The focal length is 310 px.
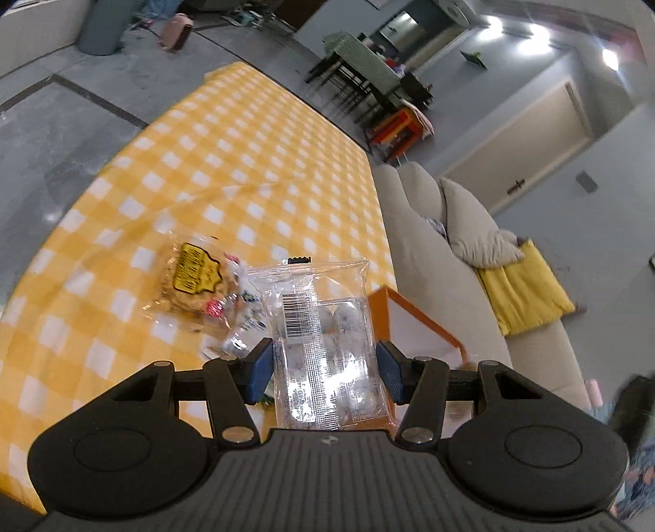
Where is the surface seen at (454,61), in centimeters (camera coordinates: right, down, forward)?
(160.5, -268.2, 296.1)

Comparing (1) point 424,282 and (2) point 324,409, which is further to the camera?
(1) point 424,282

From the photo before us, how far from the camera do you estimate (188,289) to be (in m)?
0.283

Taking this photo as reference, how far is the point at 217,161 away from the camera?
459 mm

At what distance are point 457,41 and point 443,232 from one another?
379.1cm

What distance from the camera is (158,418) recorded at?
59 millimetres

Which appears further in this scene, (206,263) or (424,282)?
(424,282)

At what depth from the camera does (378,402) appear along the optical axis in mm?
136

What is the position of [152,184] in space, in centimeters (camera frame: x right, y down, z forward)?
(-22.9, -11.4, 33.9)

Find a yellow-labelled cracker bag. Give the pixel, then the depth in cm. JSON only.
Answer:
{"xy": [196, 282], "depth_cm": 29.1}

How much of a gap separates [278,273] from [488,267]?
1308 mm

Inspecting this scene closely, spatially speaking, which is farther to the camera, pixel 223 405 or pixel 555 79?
pixel 555 79

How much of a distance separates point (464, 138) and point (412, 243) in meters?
1.990

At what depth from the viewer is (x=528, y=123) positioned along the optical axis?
6.922ft

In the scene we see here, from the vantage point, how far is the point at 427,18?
341.4 cm

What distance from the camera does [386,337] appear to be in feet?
1.045

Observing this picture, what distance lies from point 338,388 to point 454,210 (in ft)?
4.119

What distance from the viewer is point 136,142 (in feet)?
1.149
